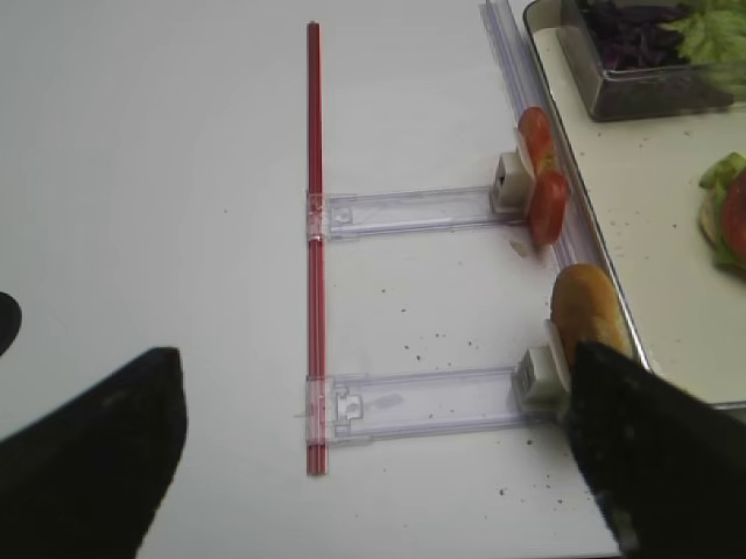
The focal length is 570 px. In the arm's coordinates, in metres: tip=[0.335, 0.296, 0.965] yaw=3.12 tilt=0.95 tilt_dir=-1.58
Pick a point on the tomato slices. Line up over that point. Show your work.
Tomato slices: pixel (542, 177)
Going straight down, the gripper lands at: (379, 529)
Offset right in the image ≈ 0.102 m
Offset up in the image ≈ 0.187 m
Image right, in the arm's axes = (cos(yaw), sin(yaw)) = (cos(3.12), sin(3.12)) = (-1.000, 0.022)
Image up, in the arm's axes = (-sin(yaw), cos(yaw)) = (-0.022, -1.000)
Move = offset right × image right + offset up × image up = 0.102 × (-1.000, 0.022) + 0.187 × (-0.022, -1.000) = (-0.106, -0.185) m
Target = tip + move = (0.335, 0.296) + (-0.106, -0.185) = (0.229, 0.111) m
Distance to move = √((-0.106)² + (-0.185)²) = 0.213 m
Already lined up (within 0.02 m)? 0.213 ≥ 0.02, so no
